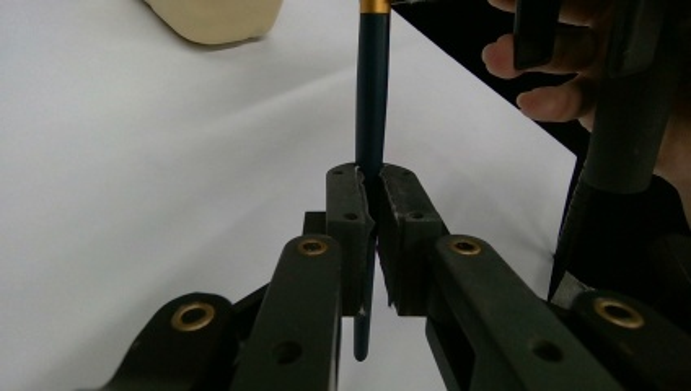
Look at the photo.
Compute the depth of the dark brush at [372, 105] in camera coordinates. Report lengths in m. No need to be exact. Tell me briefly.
About 0.09 m.
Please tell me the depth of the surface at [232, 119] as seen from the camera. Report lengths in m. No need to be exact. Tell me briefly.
0.22 m or so.
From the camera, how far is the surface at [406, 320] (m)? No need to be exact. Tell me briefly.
Somewhere near 0.19 m.
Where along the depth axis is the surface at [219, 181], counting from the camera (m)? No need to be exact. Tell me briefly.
Close to 0.19 m.
